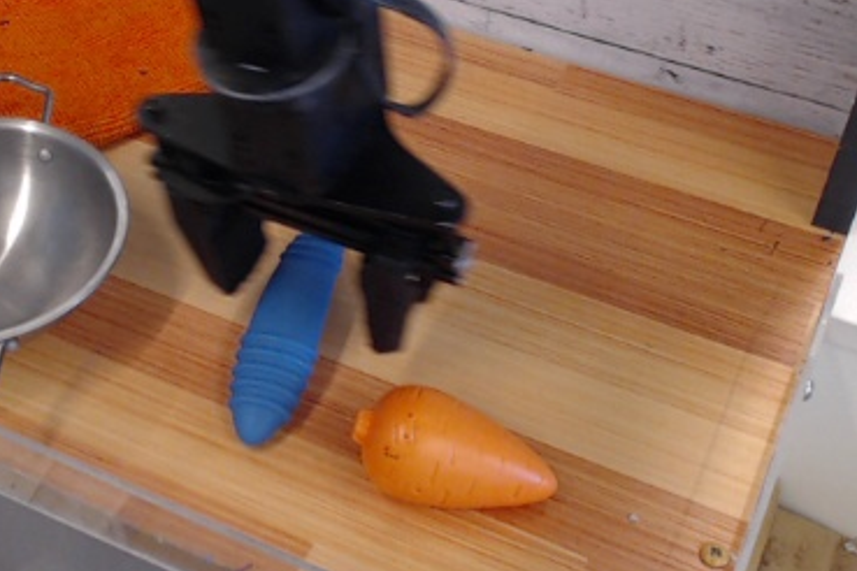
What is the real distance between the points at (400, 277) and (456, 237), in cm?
1.9
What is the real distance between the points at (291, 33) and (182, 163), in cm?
8.8
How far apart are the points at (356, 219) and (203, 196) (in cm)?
4.6
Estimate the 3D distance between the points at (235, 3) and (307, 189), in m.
0.065
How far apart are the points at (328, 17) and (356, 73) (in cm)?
4.0
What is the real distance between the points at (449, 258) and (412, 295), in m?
0.018
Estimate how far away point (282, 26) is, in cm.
33.2
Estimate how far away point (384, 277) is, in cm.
38.6
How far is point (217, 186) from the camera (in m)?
0.412
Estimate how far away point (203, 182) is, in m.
0.412
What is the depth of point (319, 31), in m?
0.349
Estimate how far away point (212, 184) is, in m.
0.411
